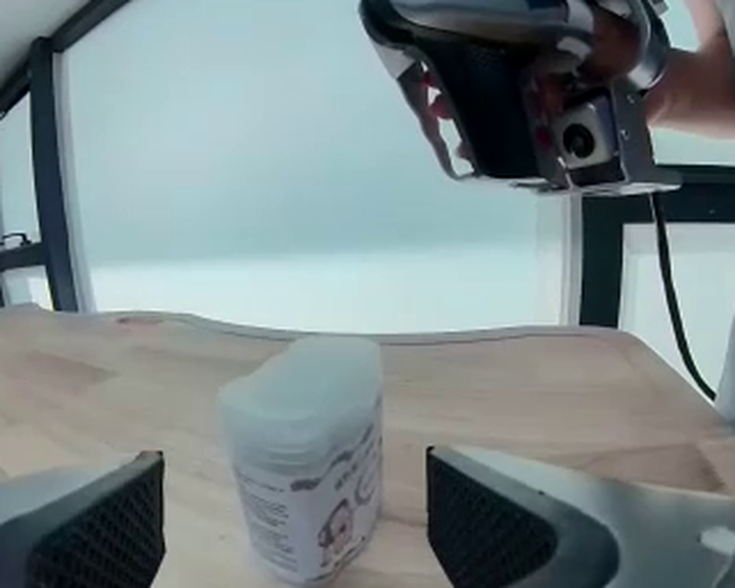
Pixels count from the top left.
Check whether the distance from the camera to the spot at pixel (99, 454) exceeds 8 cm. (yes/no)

yes

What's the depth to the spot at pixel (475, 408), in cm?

approximately 24.6 cm

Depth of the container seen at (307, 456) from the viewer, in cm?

approximately 9.3 cm

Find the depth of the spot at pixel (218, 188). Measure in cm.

approximately 84.2 cm

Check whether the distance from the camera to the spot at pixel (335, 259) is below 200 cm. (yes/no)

yes

